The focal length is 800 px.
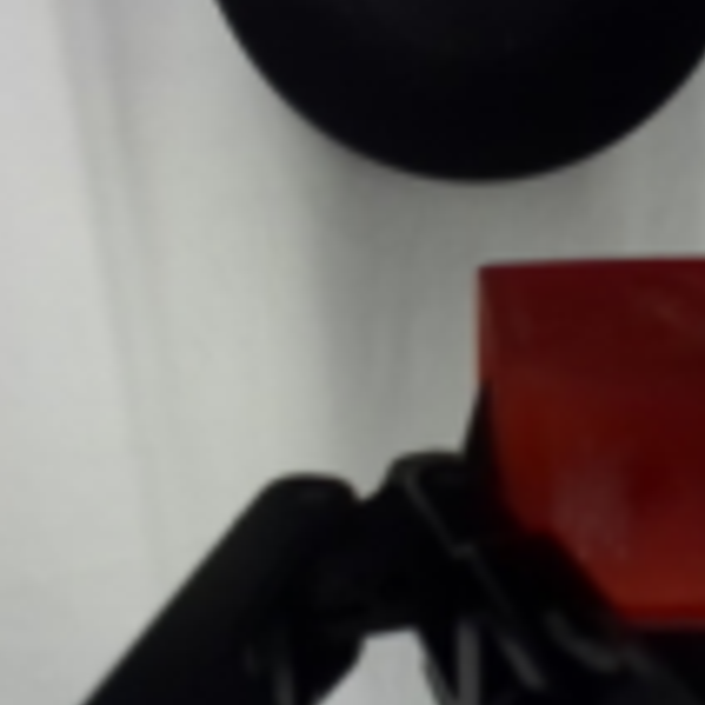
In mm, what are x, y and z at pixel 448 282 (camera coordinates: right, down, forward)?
(41, -30, 341)

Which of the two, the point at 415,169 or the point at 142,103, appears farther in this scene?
the point at 142,103

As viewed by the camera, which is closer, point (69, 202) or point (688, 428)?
point (688, 428)

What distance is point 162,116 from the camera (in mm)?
331

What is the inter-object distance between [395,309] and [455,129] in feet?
0.298

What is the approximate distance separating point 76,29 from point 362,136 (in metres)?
0.131

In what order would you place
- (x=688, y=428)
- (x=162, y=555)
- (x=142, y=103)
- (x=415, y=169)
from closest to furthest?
(x=688, y=428) < (x=415, y=169) < (x=142, y=103) < (x=162, y=555)

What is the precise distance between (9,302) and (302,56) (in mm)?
167

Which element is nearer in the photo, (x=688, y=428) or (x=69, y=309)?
(x=688, y=428)

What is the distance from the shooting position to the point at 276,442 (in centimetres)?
37.0

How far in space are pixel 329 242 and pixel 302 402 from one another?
0.238 feet

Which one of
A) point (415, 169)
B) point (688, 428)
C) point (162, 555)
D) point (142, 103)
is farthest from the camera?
point (162, 555)

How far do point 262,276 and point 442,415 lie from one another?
0.324 feet

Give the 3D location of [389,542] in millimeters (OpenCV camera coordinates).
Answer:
(5, 26, 114)

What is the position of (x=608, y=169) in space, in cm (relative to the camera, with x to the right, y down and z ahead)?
(10.6, -7.6, 32.0)

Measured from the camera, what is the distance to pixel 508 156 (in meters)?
0.267

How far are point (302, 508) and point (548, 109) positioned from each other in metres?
0.215

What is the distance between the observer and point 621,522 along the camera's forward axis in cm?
11.9

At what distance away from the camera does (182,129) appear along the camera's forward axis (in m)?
0.332

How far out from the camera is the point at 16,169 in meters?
0.343

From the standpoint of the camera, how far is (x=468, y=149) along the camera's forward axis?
0.273 metres

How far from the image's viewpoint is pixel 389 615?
11.4 centimetres

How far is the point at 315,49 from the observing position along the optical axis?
0.286 meters
